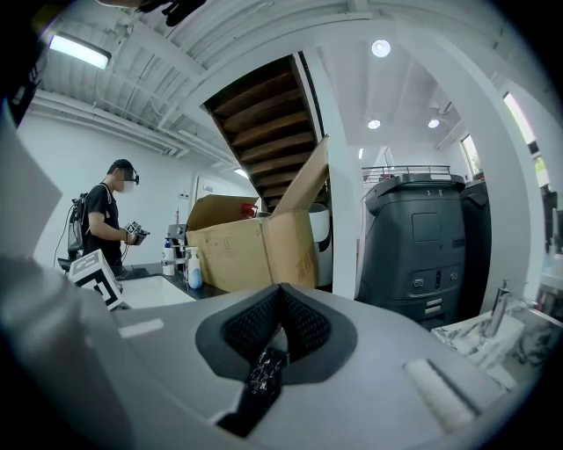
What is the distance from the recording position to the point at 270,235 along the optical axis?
372 millimetres

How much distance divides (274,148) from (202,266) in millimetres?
1716

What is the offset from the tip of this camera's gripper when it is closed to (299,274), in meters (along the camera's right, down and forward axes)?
(0.080, 0.164, 0.407)

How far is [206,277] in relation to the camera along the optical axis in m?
0.54

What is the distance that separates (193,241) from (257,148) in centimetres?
175.7

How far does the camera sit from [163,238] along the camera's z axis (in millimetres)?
2006

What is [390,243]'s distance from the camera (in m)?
0.51

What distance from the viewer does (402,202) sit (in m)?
0.48

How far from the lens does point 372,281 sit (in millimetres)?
594

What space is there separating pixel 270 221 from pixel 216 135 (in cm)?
241.8

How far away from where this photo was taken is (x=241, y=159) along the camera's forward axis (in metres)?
1.98

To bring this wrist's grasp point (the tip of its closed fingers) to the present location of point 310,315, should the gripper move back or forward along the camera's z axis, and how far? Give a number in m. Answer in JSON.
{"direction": "back", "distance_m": 0.035}

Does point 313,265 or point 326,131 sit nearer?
point 326,131

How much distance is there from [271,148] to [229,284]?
179.4 centimetres

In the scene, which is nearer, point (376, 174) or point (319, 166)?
point (319, 166)

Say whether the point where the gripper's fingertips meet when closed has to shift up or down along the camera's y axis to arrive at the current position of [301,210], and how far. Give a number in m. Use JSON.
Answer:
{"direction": "up", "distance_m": 0.105}

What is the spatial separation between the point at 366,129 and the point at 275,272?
19.175ft

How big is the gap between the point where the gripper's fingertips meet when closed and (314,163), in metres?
0.35

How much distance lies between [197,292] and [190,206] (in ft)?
8.72

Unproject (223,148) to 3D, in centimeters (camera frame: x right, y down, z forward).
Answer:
(-116.1, -145.2, 234.1)

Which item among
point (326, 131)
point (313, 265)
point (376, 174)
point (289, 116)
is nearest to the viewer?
point (326, 131)

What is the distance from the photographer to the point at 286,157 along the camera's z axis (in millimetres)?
1893

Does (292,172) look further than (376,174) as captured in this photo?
No

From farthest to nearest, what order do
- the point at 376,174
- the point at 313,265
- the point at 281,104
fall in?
the point at 376,174
the point at 281,104
the point at 313,265

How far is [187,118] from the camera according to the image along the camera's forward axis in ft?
4.94

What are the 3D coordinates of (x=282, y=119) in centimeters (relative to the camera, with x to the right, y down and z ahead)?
(1.8, -126.4, 143.5)

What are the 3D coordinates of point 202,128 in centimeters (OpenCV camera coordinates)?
(-132.1, -155.3, 178.7)
